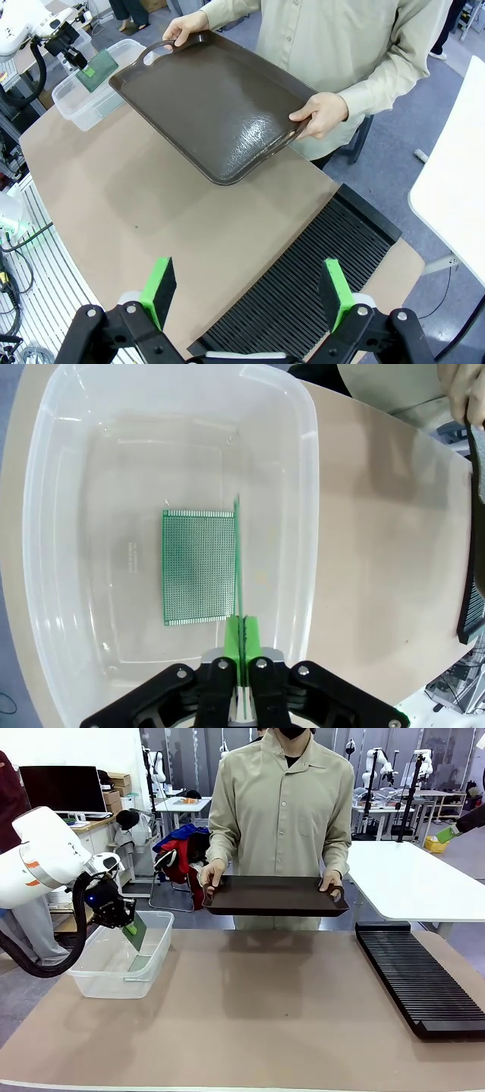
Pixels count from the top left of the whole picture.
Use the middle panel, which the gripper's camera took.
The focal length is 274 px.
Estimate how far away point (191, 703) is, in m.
0.100
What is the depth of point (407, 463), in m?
0.394
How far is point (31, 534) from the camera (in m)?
0.137
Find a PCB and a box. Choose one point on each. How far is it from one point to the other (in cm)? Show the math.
PCB: pixel (199, 567), depth ≈ 28.1 cm
Box: pixel (303, 484), depth ≈ 21.2 cm
Offset in the image plane ≈ 11.7 cm
Depth offset = 28.1 - 21.2 = 6.9 cm
Distance = sqrt(offset in the image plane^2 + depth offset^2) = sqrt(11.7^2 + 6.9^2) = 13.6 cm
